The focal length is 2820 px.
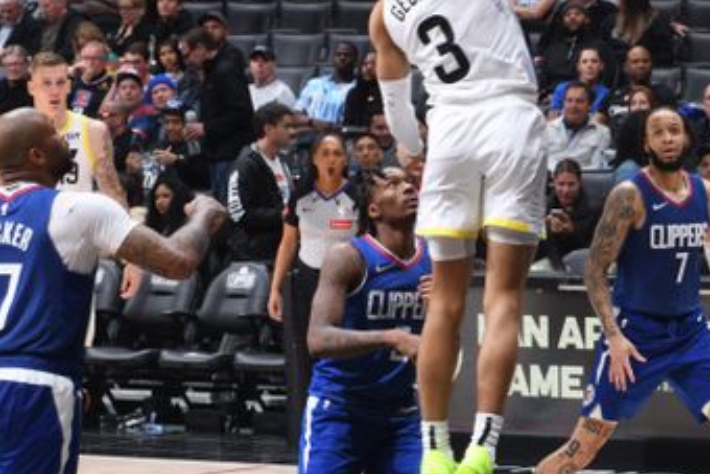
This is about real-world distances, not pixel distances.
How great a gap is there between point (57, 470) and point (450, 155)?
4.90 ft

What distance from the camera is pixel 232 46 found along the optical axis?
1944 cm

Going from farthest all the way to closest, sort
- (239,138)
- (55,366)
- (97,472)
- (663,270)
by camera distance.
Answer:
(239,138), (97,472), (663,270), (55,366)

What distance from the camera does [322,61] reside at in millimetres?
20111

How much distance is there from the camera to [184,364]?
16862 mm

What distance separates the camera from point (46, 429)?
8.26 metres

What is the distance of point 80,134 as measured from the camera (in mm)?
13165

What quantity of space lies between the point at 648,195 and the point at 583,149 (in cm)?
566

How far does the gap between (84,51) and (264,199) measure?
108 inches

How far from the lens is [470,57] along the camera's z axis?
8476mm

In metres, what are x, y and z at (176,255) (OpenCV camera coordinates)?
(-0.51, 0.05, 8.08)

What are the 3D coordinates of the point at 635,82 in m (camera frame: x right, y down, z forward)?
(1.79, -0.98, 17.88)

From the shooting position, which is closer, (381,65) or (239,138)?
(381,65)

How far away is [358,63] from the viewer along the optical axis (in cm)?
1937

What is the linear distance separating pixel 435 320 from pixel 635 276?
3.61 m

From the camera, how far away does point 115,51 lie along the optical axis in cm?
2061

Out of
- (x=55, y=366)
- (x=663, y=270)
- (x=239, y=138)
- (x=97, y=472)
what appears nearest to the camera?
(x=55, y=366)

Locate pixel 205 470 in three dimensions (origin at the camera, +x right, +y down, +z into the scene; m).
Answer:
(-0.81, 1.28, 15.43)

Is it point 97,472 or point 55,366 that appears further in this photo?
point 97,472

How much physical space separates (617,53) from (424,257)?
9092 millimetres

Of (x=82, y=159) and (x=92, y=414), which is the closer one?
(x=82, y=159)

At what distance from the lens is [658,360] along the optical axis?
464 inches

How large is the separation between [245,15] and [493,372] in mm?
12906
